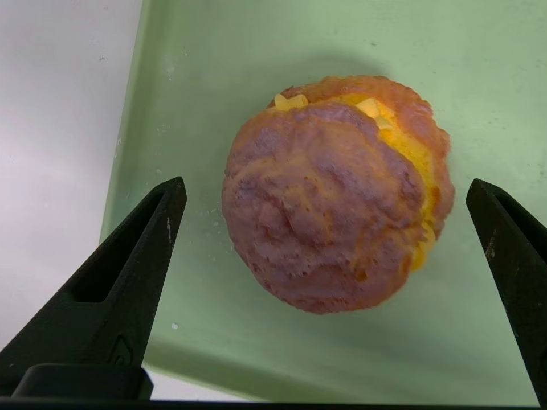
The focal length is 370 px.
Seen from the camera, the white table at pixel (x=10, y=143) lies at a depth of one hundred sixty-two millimetres.
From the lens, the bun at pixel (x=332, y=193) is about ninety-two millimetres away.
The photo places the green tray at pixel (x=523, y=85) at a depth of one hundred thirty-two millimetres.
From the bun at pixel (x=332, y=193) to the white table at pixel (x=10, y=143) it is one hundred forty-seven millimetres.
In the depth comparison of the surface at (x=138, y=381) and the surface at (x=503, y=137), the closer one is the surface at (x=138, y=381).
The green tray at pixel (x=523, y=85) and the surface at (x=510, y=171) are thirty-two millimetres apart.
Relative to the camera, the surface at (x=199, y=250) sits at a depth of one hundred sixty millimetres.
